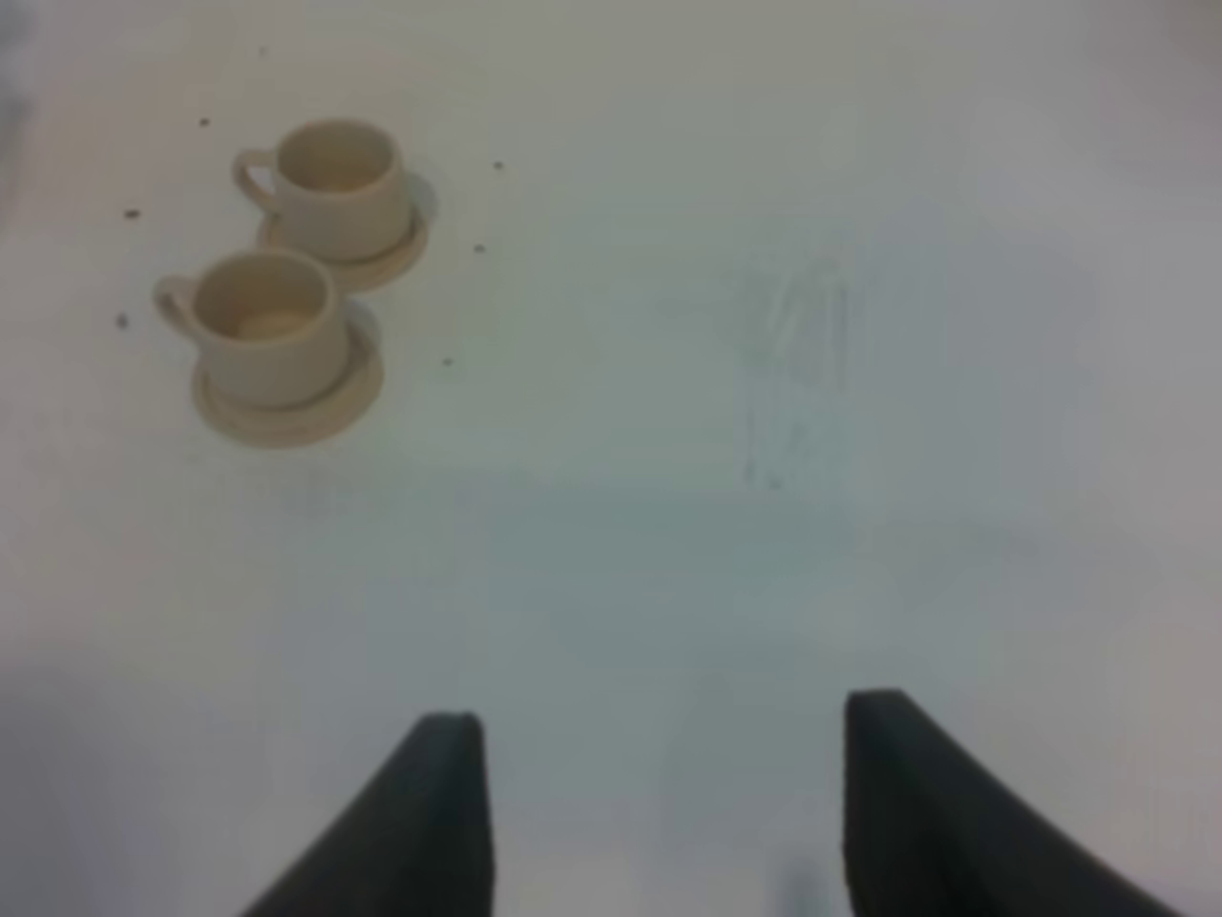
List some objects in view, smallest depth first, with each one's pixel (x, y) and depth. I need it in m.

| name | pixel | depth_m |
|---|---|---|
| beige cup | [268, 327] | 0.469 |
| beige saucer | [361, 381] | 0.478 |
| beige saucer | [373, 274] | 0.519 |
| beige cup | [338, 190] | 0.522 |

